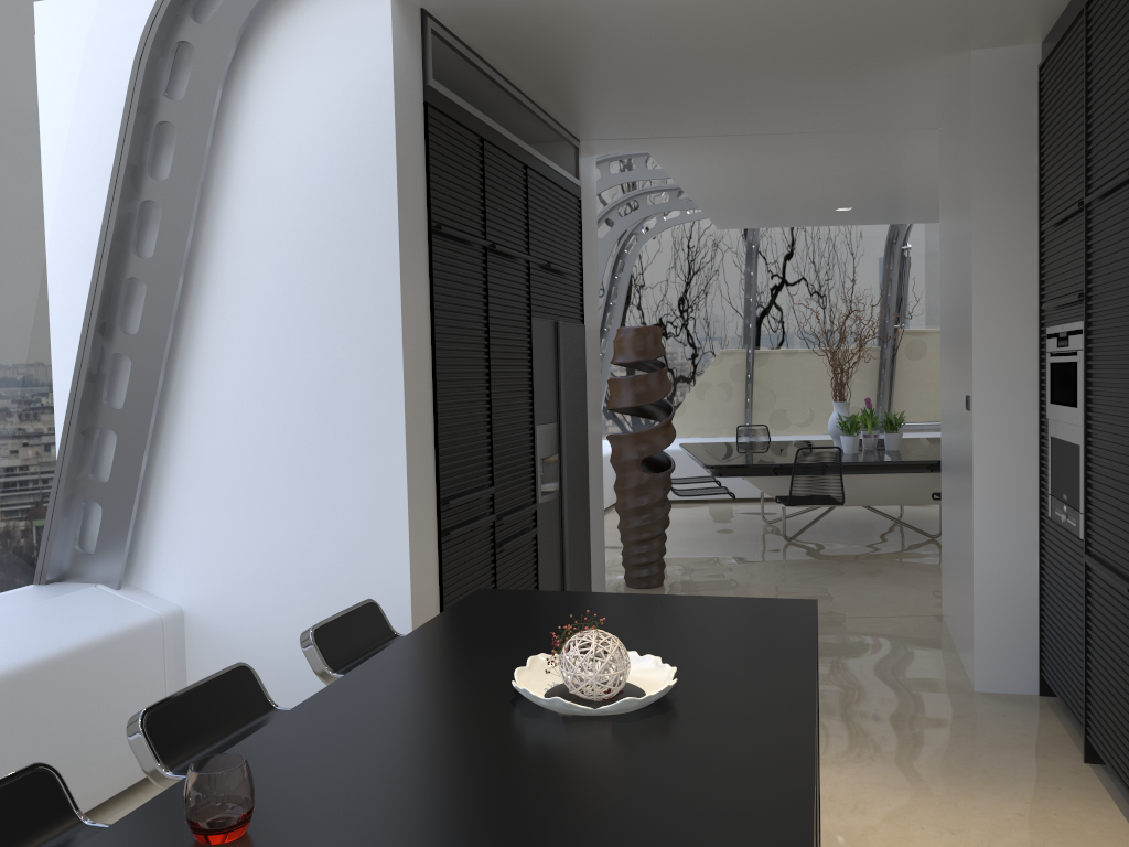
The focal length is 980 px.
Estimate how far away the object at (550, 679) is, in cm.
197.7
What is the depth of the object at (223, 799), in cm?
140.4
